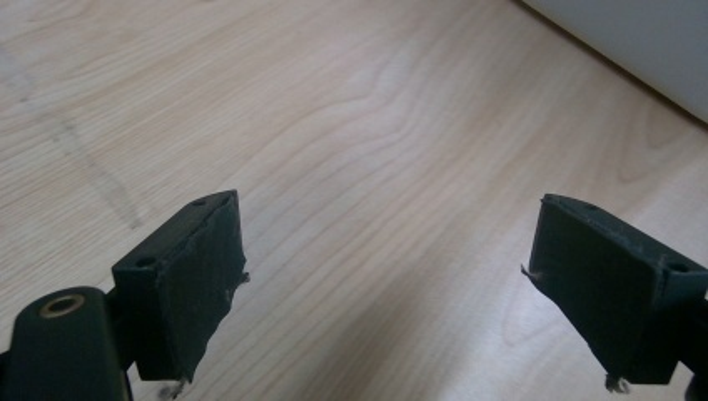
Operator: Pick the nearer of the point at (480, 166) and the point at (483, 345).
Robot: the point at (483, 345)
